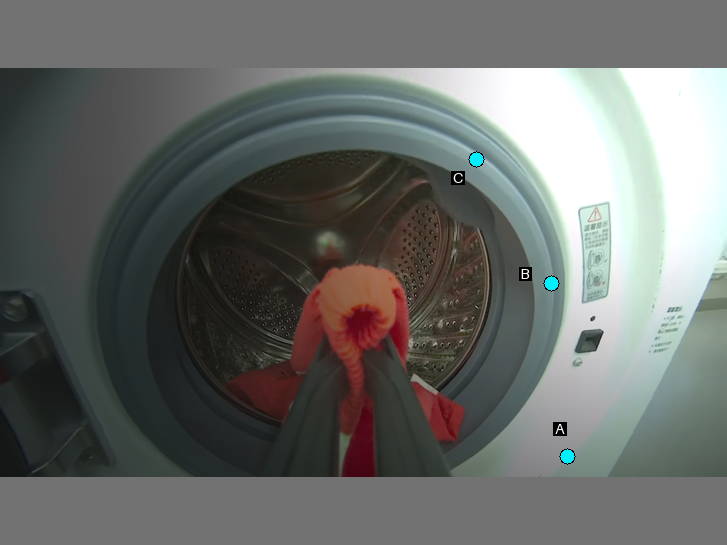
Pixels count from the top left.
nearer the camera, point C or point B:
Point C.
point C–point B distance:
10 cm.
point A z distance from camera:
24 cm.
